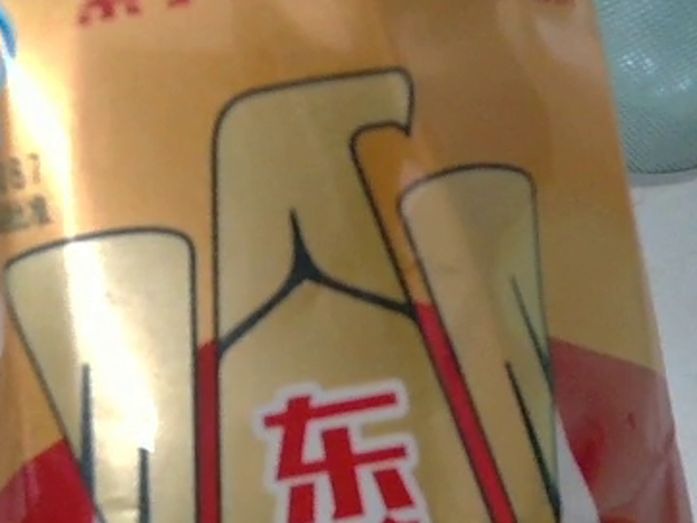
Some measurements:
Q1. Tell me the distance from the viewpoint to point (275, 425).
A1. 0.049 metres

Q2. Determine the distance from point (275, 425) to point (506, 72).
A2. 0.030 metres

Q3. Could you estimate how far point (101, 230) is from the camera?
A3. 0.053 metres

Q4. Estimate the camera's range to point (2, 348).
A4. 0.056 metres

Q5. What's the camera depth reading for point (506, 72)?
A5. 0.055 metres

